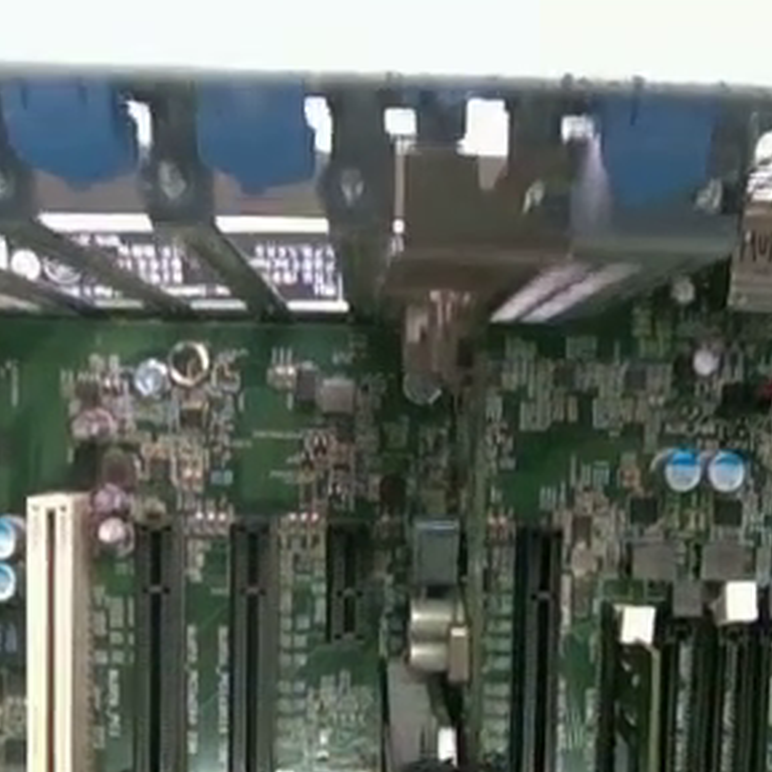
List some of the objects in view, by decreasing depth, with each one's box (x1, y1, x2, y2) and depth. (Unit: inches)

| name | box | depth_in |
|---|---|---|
| black memory slot | [326, 524, 371, 641] | 8.8 |
| blue capacitor | [705, 449, 748, 494] | 8.8 |
| blue capacitor | [657, 446, 703, 494] | 8.8 |
| blue plastic clip | [593, 96, 721, 214] | 4.3 |
| blue plastic clip | [195, 85, 318, 195] | 4.3 |

